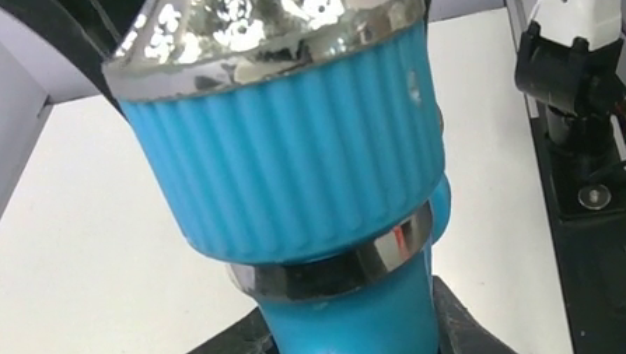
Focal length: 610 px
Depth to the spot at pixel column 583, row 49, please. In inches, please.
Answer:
18.9
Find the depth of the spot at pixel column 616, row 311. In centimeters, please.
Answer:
48.4
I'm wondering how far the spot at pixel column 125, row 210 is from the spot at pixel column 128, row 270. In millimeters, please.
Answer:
97
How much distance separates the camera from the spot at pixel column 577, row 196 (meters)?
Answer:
0.562
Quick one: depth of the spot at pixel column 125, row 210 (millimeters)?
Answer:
787
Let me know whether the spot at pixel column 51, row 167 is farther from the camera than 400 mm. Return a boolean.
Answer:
True
